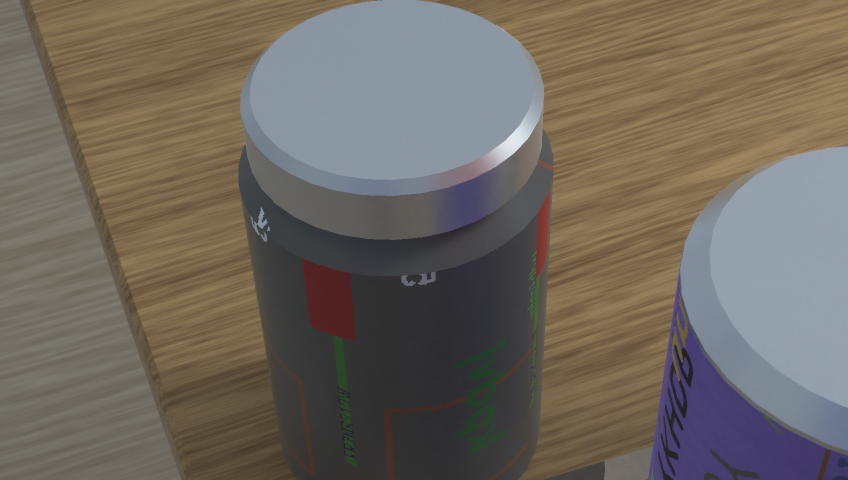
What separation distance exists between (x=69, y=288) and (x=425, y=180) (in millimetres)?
1397

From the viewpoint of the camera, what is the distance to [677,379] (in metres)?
0.225

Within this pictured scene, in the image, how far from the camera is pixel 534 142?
265mm

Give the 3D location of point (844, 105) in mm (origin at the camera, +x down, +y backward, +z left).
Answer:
(-41, -429, -127)

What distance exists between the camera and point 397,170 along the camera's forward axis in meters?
0.251

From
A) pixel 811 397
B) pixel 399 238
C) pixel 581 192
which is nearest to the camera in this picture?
pixel 811 397

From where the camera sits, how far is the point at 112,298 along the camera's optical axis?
157.5 cm

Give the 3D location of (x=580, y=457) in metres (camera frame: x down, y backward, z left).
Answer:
(0.052, -0.340, -0.038)

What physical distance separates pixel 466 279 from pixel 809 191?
6.8 centimetres

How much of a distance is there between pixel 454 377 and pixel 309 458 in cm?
4.9

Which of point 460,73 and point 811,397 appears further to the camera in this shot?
point 460,73

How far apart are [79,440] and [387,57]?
48.67 inches

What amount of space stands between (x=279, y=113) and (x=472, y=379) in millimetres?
68

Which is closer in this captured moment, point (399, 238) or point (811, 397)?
point (811, 397)

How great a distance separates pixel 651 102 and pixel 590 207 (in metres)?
0.051

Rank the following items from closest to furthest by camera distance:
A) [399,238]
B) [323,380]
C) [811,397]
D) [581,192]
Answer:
1. [811,397]
2. [399,238]
3. [323,380]
4. [581,192]

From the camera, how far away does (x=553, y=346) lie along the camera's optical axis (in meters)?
0.365

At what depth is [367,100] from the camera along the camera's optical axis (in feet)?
0.871

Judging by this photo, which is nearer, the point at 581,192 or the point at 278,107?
the point at 278,107

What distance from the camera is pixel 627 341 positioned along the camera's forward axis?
0.366 meters

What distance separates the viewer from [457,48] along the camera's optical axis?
276mm

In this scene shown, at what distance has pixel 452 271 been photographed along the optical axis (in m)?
0.263

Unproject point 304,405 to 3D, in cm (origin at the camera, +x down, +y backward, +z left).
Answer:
(3.5, -30.1, 2.5)
